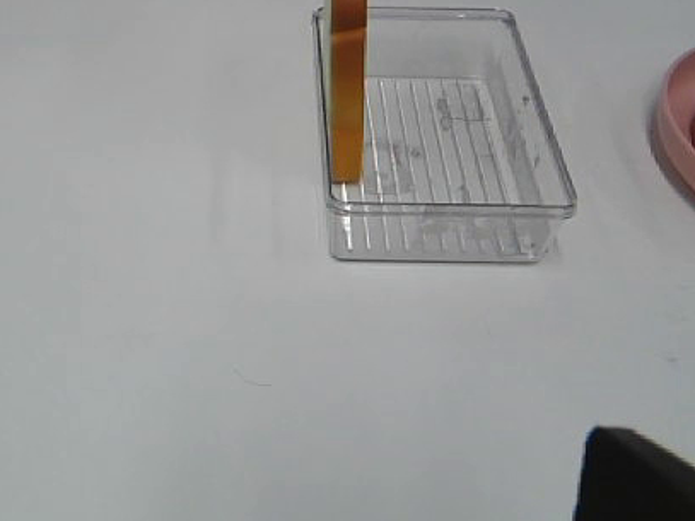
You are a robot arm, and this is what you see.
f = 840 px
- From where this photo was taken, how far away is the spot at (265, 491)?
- 38.1 centimetres
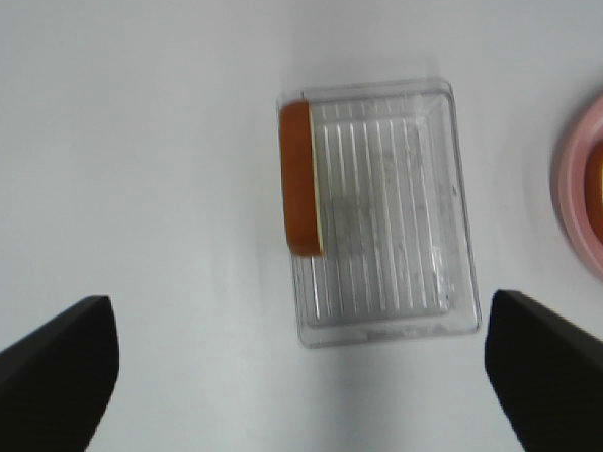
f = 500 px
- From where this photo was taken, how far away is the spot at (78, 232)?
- 41.1 centimetres
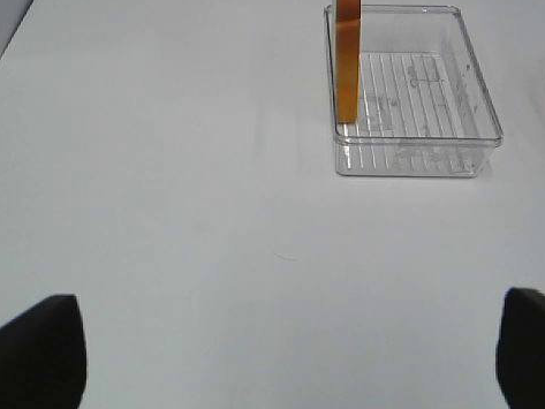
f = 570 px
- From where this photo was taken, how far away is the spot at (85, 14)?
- 61.8 centimetres
